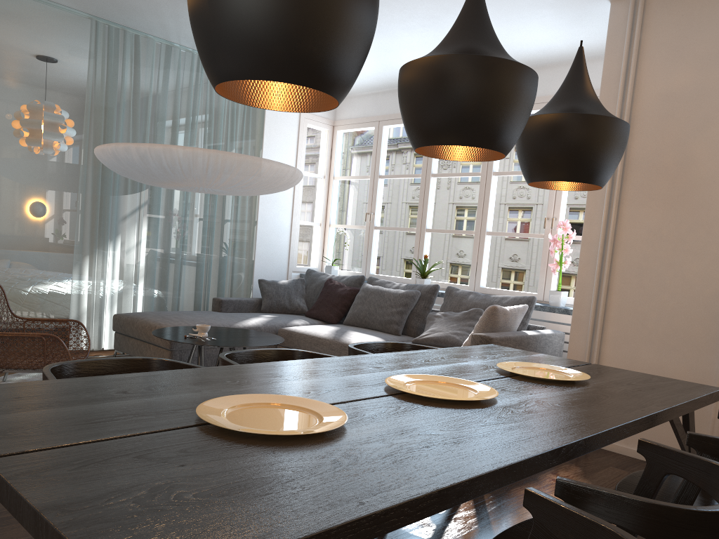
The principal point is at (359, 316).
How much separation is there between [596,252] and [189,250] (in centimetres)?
366

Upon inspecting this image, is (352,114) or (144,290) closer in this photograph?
(144,290)

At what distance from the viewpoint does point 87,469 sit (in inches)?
41.9

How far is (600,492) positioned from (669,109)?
3167mm

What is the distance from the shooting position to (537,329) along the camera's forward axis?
465 cm

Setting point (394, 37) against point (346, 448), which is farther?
point (394, 37)

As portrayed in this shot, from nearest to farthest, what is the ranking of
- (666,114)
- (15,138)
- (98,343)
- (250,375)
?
(250,375) < (666,114) < (15,138) < (98,343)

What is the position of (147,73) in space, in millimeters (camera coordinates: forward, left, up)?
(5346, 1823, 2092)

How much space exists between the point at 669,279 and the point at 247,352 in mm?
2582

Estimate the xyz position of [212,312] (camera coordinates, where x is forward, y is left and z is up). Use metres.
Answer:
(5.61, 1.33, 0.03)

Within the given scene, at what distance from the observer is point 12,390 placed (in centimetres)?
152

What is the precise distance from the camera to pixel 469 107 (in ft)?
5.52

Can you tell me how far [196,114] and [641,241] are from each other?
402cm

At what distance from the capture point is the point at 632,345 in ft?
12.4

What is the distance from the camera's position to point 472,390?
199 cm

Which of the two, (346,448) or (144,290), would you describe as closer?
(346,448)

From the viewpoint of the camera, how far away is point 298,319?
5.67 meters

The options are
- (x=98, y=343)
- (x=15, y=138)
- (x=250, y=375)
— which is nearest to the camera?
(x=250, y=375)

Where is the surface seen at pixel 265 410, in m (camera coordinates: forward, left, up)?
(1.54, 0.23, -0.23)

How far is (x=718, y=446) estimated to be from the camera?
1.71 meters

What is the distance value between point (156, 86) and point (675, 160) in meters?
4.19

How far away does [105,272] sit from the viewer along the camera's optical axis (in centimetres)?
531

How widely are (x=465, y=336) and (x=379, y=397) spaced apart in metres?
2.91
